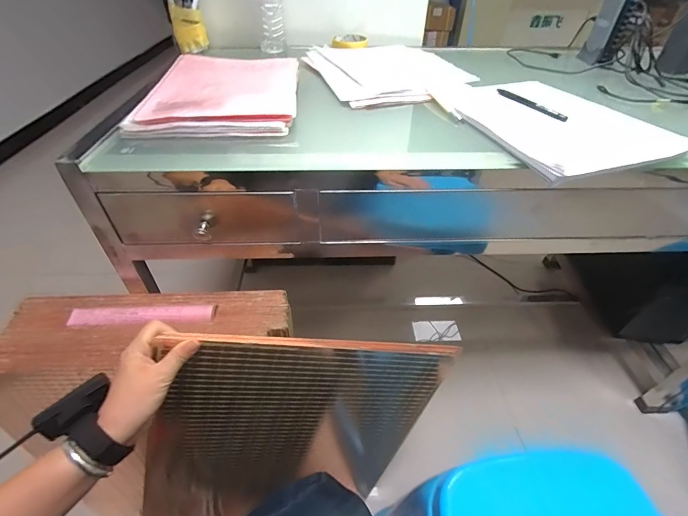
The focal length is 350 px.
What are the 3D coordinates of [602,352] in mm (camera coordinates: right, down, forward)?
(820, 300, 1111)

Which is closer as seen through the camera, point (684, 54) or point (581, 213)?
point (581, 213)

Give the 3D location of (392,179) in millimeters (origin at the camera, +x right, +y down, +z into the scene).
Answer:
(62, -101, 451)

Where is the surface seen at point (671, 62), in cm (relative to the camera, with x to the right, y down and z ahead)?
(67.4, -40.3, 72.0)

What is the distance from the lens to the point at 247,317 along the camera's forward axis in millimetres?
546

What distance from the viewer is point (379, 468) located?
728 millimetres

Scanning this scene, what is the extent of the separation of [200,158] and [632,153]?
53.7 centimetres

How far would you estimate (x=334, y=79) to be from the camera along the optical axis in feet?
2.510

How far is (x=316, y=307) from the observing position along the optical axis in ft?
3.653

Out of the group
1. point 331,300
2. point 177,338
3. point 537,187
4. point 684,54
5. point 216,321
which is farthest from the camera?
point 331,300

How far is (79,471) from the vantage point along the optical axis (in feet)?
1.098

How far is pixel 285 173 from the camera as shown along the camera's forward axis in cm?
43.9

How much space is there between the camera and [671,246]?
549 millimetres

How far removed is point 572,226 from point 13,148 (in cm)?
246.9

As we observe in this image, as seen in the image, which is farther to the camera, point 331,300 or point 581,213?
point 331,300

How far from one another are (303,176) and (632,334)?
1054 millimetres

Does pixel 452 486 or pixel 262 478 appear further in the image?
pixel 262 478

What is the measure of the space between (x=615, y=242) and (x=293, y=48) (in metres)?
0.797

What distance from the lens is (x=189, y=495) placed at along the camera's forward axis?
27.82 inches

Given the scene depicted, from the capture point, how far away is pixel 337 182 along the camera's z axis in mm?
448

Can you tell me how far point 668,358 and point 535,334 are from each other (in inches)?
12.63

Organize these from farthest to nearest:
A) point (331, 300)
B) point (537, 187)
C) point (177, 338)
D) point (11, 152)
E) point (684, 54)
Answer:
point (11, 152), point (331, 300), point (684, 54), point (537, 187), point (177, 338)

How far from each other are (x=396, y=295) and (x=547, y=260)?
662 millimetres
